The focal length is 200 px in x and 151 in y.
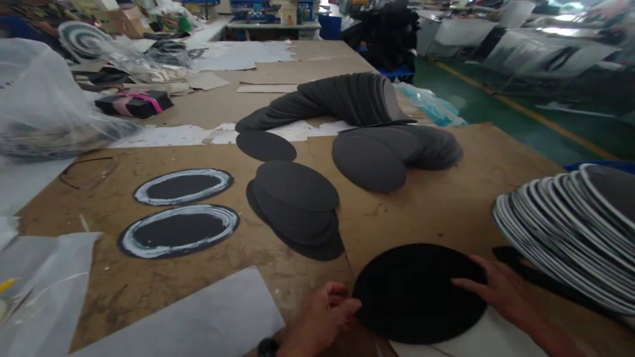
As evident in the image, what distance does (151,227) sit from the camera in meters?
0.42

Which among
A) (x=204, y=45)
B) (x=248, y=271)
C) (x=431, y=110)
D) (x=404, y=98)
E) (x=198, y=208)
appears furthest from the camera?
(x=431, y=110)

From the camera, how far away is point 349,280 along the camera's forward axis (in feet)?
1.31

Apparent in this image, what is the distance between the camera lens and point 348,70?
109.6cm

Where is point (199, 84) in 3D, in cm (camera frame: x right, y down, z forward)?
(-59.1, -62.6, 86.6)

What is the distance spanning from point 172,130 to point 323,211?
650mm

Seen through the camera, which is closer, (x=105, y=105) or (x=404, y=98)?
(x=105, y=105)

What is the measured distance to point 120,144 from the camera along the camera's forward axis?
57.6 cm

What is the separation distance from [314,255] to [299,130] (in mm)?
499

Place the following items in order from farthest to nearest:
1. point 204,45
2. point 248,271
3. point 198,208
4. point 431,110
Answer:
point 431,110 → point 204,45 → point 198,208 → point 248,271

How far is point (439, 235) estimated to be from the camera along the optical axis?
18.90 inches

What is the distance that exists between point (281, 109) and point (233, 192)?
17.12 inches

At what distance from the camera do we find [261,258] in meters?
0.41

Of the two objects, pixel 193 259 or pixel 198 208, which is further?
pixel 198 208

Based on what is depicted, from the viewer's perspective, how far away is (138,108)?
0.64m

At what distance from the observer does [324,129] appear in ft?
2.27

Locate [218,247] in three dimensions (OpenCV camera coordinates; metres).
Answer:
(-0.205, 0.187, 0.414)

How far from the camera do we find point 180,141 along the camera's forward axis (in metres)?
0.61

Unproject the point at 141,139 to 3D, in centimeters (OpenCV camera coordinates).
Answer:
(-59.8, -17.6, 60.0)

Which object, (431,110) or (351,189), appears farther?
(431,110)

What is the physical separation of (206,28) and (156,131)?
1976 mm

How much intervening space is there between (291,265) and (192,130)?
65.2 cm

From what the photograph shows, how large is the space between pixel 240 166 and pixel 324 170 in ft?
0.80
